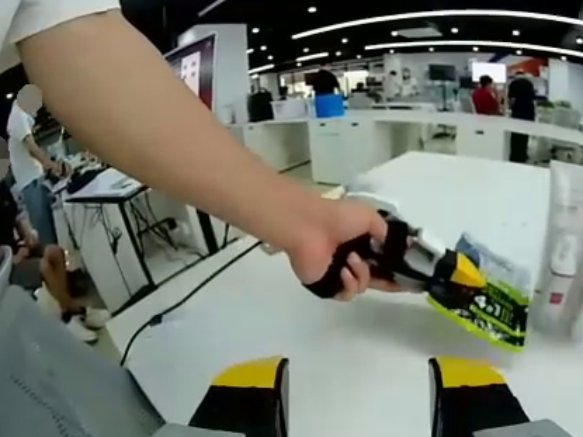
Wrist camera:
Estimate how far from the lens point (496, 13) is. In meters, please. Return JSON.
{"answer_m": 3.05}
In this picture, how far from the camera is the table you see white counters at pixel (367, 145)? In meters, please. Return JSON.
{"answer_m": 2.74}
How far from the camera would you say point (450, 24) is? In meters, please. Return JSON.
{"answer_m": 4.16}
What depth would a depth sensor at the camera report for point (259, 40)? In meters, please. Return JSON.
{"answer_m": 5.16}
Distance between point (434, 92) and the table you see white counters at pixel (367, 145) please
In meters, please. Return JSON.
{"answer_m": 3.05}
How far is point (528, 47) located from point (450, 24)? In meters, please. Return JSON.
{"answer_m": 1.61}
how much further is point (122, 248) than point (315, 290) from the cam
In meters, please. Return JSON.
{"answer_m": 1.30}
What's the depth of point (528, 47) in this frame? In meters, please. Return JSON.
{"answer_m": 3.53}
